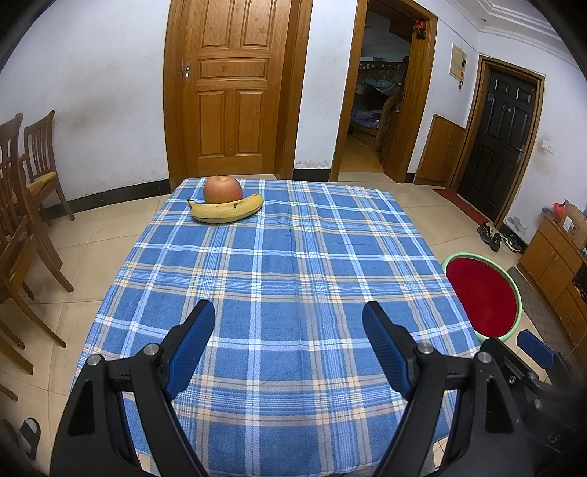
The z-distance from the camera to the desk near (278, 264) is 326 millimeters.
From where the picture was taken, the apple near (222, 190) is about 387 millimeters away.
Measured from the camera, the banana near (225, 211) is 372 millimeters away.
